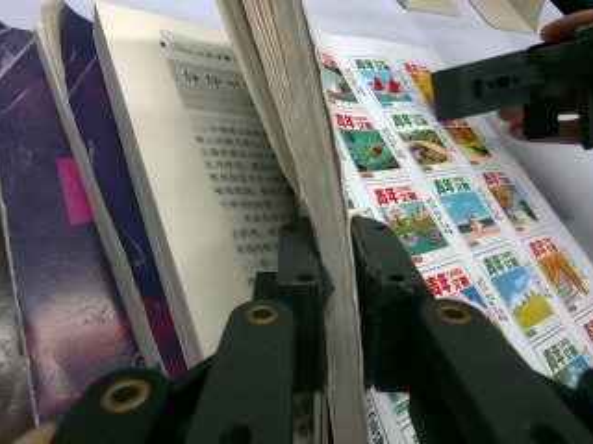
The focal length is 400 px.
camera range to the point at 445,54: 33.2 cm.
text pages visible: Yes.
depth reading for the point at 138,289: 11.9 cm.
